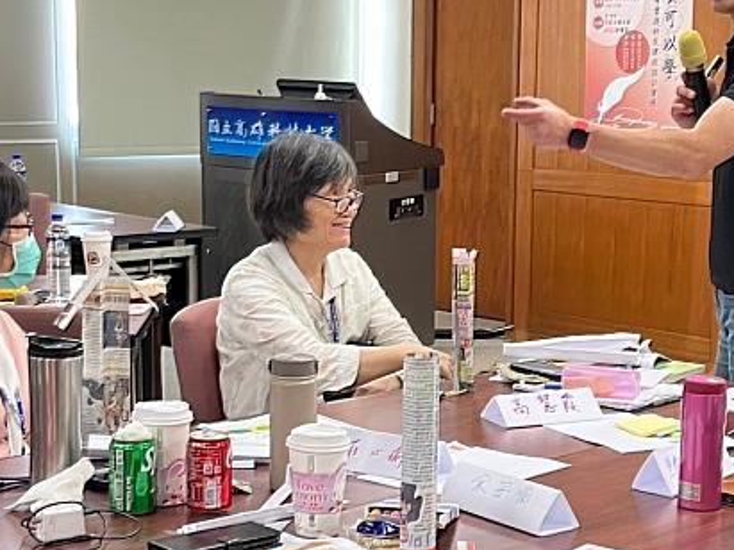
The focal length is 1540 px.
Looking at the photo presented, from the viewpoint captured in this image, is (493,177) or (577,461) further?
(493,177)

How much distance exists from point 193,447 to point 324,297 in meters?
1.20

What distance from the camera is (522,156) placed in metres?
7.89

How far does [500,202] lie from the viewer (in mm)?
8124

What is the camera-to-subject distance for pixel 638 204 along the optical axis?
7.27 metres

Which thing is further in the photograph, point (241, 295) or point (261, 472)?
point (241, 295)

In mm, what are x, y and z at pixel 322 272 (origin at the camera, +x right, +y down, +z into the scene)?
(-100, -5, 3488)

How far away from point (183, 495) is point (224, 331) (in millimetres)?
983

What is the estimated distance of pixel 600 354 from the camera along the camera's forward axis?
323 cm

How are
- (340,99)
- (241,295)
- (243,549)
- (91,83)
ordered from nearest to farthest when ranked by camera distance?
(243,549), (241,295), (340,99), (91,83)

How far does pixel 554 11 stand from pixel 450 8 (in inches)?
33.9

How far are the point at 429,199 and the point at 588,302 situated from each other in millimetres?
1294

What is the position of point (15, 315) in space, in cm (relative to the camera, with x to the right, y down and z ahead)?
(-82, 10, 364)

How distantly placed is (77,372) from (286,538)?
463mm

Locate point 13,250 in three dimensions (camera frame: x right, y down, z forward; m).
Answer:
(-0.63, -0.04, 2.82)

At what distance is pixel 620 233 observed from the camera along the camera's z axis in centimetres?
737

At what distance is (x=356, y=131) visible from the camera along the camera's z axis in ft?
20.4

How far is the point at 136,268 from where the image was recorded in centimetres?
522

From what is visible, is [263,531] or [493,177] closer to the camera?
[263,531]

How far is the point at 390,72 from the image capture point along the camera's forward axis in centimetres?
880

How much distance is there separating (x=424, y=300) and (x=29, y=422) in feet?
14.4

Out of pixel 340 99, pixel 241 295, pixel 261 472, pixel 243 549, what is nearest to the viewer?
pixel 243 549

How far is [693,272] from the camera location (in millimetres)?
7018
